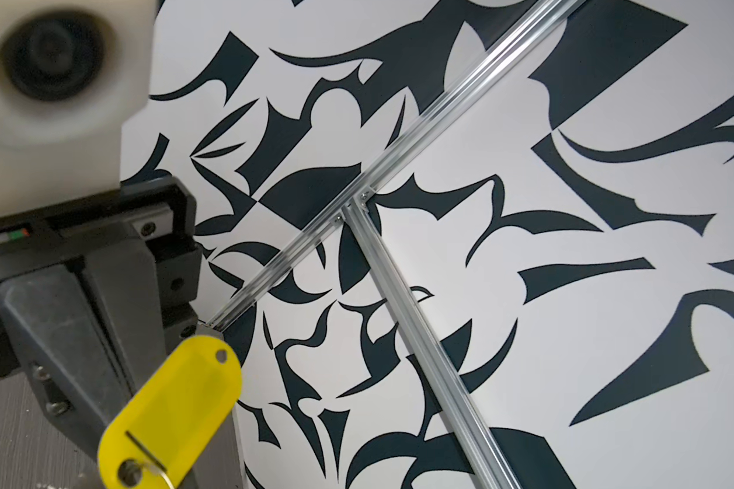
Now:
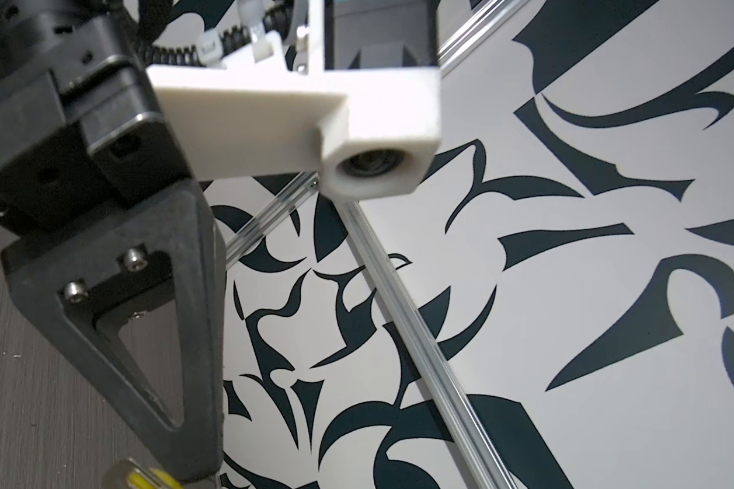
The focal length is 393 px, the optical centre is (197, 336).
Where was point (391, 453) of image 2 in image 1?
[416, 485]
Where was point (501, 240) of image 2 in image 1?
[521, 273]
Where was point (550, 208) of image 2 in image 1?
[569, 242]
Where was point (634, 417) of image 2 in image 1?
[661, 455]
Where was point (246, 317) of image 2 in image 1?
[275, 346]
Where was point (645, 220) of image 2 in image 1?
[666, 255]
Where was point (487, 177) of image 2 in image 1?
[506, 211]
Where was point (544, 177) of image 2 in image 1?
[563, 211]
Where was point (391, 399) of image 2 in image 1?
[415, 430]
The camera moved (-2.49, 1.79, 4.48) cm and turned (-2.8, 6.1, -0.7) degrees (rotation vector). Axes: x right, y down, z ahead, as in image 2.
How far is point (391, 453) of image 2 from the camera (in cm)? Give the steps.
Match in image 1: (416, 485)
Lens distortion: small, but non-square pixels can throw off triangulation
Depth ≈ 54.8 cm
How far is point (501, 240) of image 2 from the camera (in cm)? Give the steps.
Match in image 1: (521, 273)
Lens distortion: small
With the camera's turn undone = (521, 273) rotated by (2.8, -6.1, 0.7) degrees = (459, 262)
Shift in x = 459 − 501 = -42 px
Pixels from centre = 459 − 197 = 262 px
Depth = (focal length × move right − pixels from centre × move ahead) ÷ shift = (393 × (-2.49) − 262 × 4.48) ÷ (-42) = (-978.57 − 1173.76) ÷ (-42) = -2152.33 ÷ (-42) = 51.2 cm
